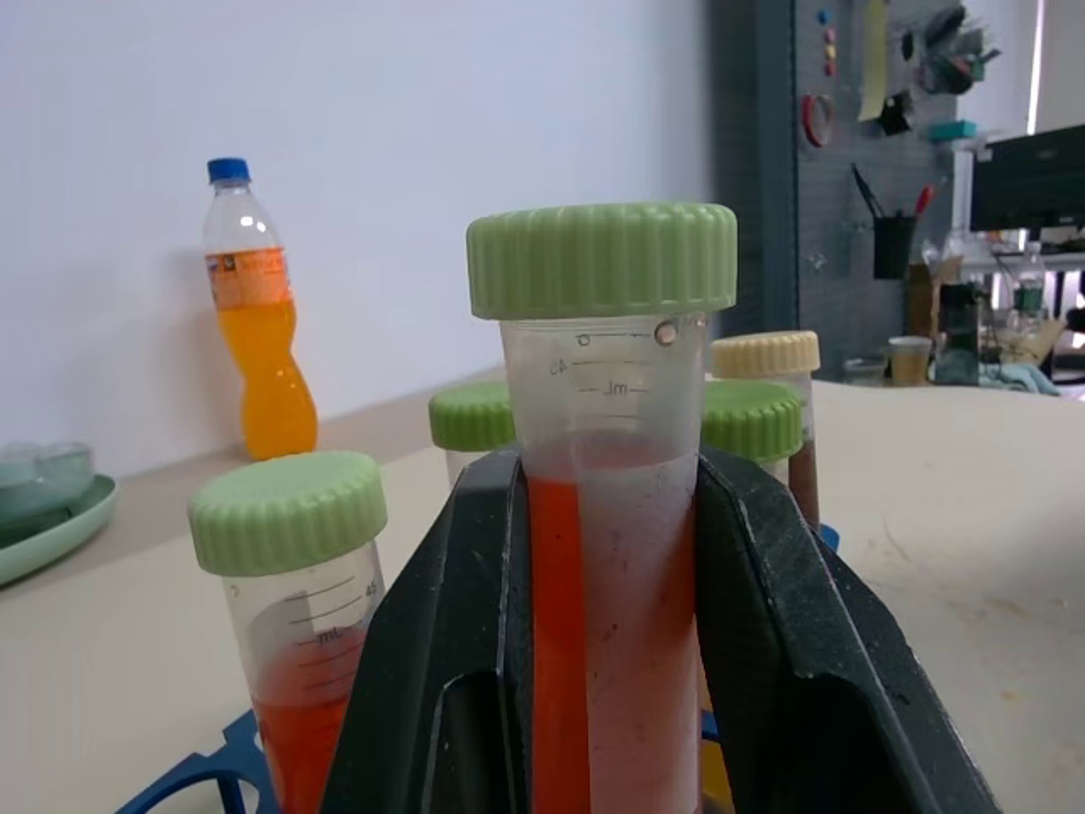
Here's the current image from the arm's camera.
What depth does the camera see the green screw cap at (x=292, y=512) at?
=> 11.9 centimetres
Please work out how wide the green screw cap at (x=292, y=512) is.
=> 3.4 centimetres
